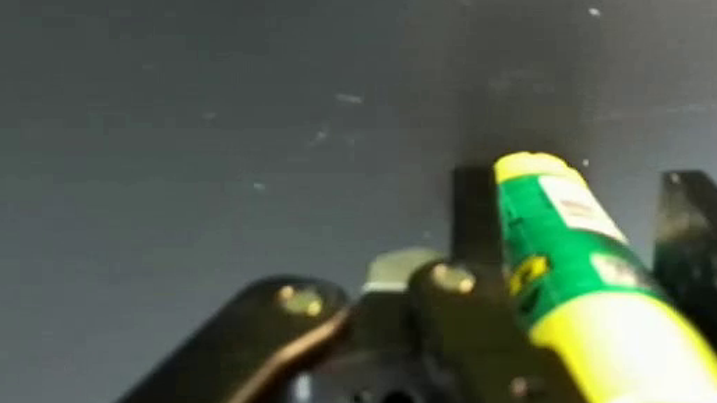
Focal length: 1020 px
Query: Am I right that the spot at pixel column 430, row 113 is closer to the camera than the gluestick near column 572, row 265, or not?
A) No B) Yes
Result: A)
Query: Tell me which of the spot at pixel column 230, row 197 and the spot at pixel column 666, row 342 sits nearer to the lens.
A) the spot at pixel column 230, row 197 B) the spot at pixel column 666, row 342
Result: B)
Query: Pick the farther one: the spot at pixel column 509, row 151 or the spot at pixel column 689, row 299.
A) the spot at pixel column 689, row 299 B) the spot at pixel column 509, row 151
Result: B)
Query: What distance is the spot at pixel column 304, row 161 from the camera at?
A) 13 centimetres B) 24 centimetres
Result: B)
